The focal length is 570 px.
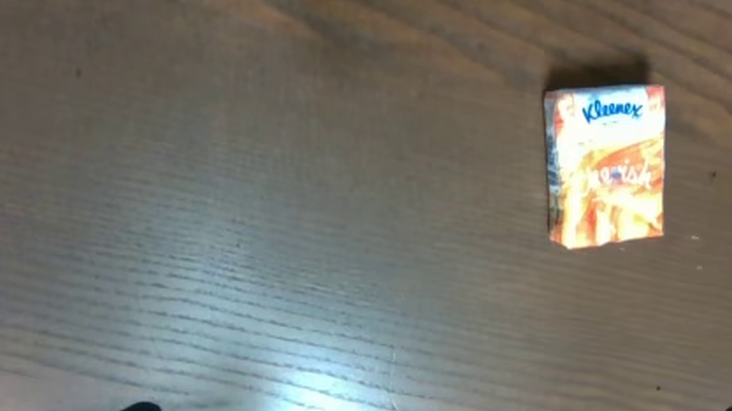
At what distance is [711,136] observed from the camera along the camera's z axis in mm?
288

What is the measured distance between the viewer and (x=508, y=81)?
274 mm

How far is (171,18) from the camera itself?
10.19 inches

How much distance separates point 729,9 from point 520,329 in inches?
7.82

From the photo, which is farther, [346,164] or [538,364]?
[538,364]

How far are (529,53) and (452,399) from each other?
0.605 ft

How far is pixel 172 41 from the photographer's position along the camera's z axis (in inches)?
10.25

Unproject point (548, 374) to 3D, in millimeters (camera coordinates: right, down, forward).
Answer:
(102, 95, 304)

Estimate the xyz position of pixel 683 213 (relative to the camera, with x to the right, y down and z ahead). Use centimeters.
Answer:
(17.4, 0.4, 29.4)

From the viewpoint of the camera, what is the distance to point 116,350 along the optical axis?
0.925 ft

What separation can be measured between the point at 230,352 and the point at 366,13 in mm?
174

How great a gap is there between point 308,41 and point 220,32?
0.04 m

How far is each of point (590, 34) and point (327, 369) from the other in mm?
214

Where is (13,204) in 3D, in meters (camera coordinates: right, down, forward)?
(-0.152, 0.000, 0.267)

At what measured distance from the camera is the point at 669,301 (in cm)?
30.3

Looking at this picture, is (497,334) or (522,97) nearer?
(522,97)

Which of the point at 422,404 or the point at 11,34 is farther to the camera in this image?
the point at 422,404

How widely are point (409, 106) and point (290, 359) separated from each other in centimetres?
13.9

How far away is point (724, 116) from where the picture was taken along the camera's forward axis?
11.26 inches

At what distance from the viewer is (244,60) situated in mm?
264

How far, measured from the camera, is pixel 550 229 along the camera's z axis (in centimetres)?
28.4
